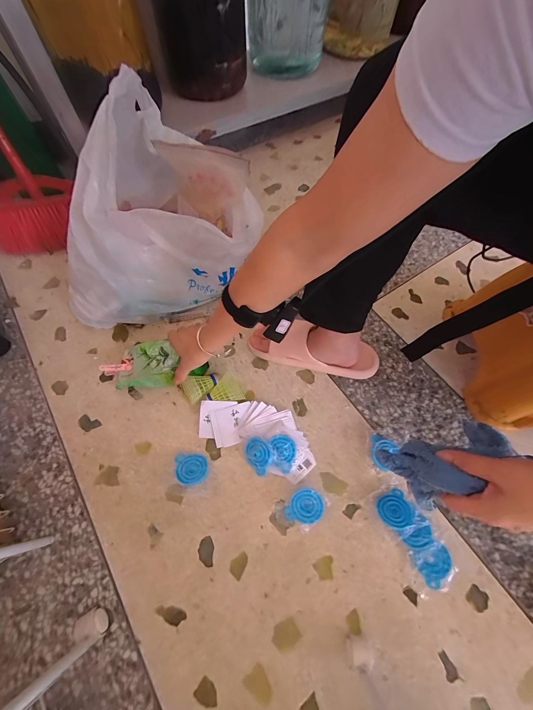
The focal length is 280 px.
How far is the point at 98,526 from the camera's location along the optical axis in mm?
470

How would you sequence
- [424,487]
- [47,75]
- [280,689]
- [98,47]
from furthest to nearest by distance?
[98,47] > [47,75] > [280,689] > [424,487]

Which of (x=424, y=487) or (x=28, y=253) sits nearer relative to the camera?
(x=424, y=487)

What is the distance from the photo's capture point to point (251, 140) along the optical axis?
3.275 feet

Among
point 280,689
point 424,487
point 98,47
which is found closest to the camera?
point 424,487

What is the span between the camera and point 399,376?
602 millimetres

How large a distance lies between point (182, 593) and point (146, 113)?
880mm

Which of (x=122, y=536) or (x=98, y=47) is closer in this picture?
(x=122, y=536)

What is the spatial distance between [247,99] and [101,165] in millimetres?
629

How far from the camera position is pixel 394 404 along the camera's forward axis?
574mm

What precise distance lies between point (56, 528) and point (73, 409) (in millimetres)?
201

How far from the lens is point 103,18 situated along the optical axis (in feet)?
1.835

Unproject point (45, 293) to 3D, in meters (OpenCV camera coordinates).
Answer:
(-0.519, -0.144, 0.664)

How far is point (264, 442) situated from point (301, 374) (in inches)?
6.64

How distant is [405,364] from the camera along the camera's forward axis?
613 millimetres

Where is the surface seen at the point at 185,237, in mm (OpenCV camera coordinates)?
(-150, -219, 525)

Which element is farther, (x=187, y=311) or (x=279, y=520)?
(x=187, y=311)

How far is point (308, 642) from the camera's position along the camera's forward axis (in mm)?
416

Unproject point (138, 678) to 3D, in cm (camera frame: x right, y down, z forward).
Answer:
(-18.0, 45.3, 39.5)

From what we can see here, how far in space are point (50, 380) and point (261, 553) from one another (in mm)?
521

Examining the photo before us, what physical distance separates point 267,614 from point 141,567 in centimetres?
20.8

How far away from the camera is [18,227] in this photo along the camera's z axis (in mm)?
643

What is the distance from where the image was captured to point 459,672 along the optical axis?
0.407 m
